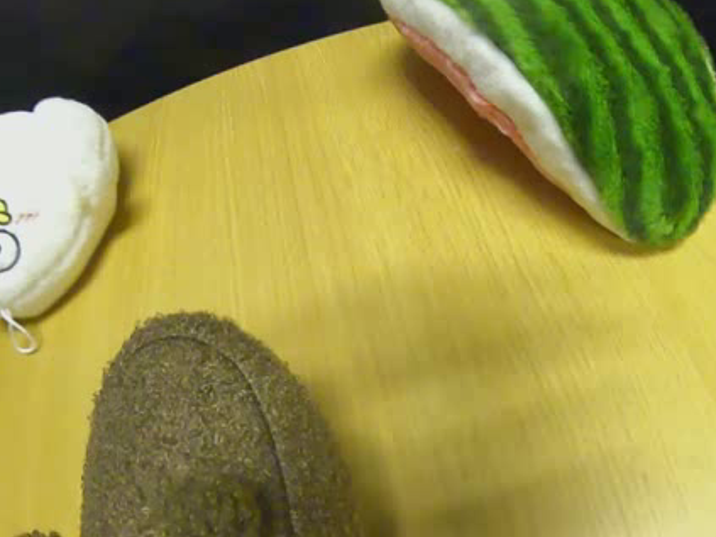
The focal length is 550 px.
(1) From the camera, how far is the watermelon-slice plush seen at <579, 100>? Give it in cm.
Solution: Roughly 23.0cm
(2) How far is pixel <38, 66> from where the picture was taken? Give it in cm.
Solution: Roughly 55.9cm
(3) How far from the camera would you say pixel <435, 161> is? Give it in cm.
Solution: Roughly 34.4cm
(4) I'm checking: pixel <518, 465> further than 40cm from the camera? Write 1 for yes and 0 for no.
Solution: 0
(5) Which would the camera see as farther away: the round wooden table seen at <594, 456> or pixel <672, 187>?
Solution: Pixel <672, 187>
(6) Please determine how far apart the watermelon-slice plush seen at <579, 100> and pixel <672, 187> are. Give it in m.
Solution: Roughly 0.062m
